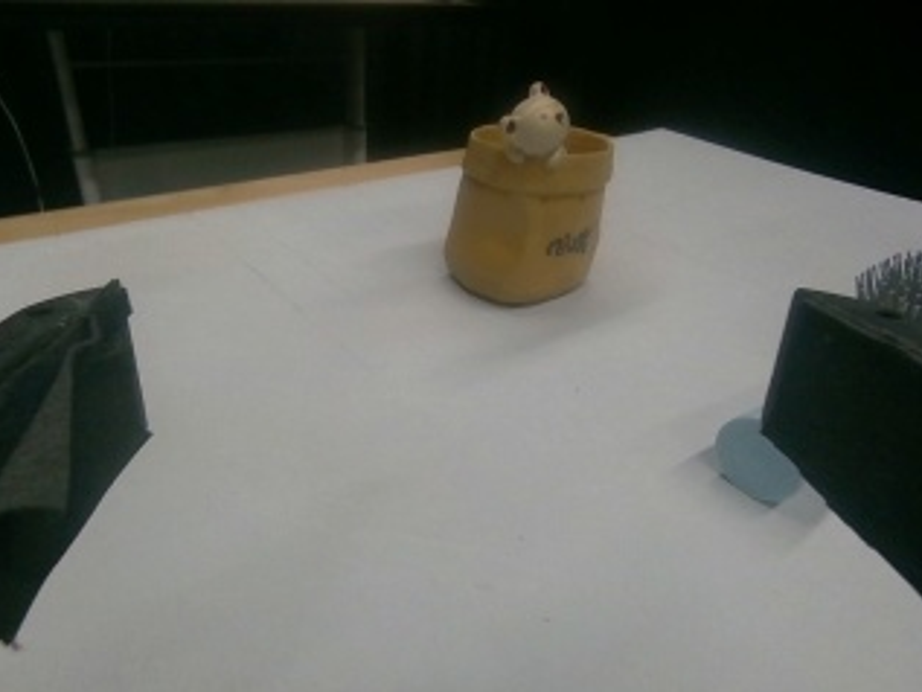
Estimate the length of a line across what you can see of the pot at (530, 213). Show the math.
True size ≈ 7.4 cm
Edges: (457, 200), (597, 228)
Size in the image = √((597 − 457)² + (228 − 200)²) = 143 px
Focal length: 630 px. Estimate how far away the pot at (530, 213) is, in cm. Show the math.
Distance = focal length × true size / size in the image = 630 × 7.4 / 143 = 32.6 cm
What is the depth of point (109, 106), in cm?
151.6
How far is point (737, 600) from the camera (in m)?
0.185
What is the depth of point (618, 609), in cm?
18.0
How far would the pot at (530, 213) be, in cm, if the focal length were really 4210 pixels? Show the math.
Distance = focal length × true size / size in the image = 4210 × 7.4 / 143 = 217.9 cm
